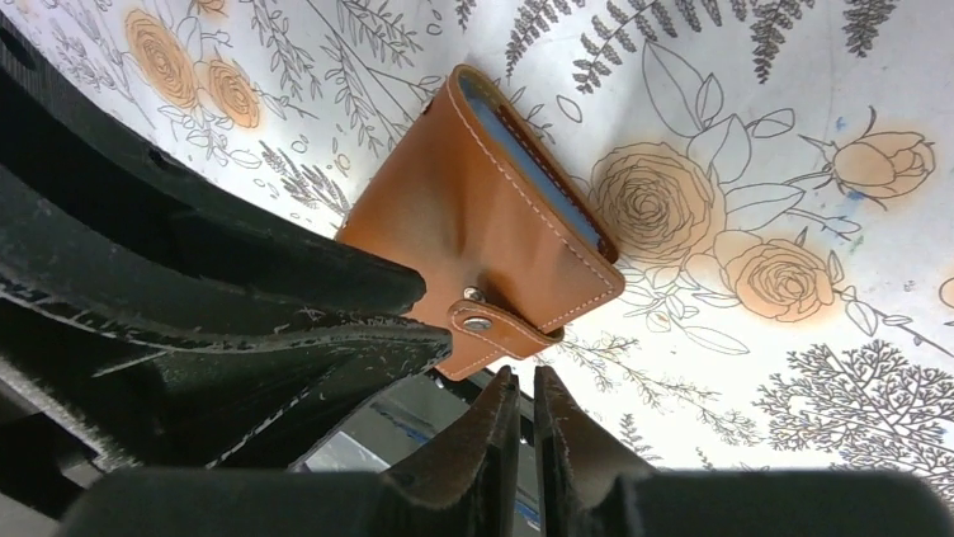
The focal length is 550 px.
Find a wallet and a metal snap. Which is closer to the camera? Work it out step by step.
Wallet: at (470, 210), depth ≈ 16.6 cm
Metal snap: at (477, 324), depth ≈ 19.0 cm
Compare the depths: 16.6 < 19.0
Closer to the camera: wallet
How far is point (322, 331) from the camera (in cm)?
12.9
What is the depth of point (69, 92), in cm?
10.7
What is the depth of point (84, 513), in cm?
3.3
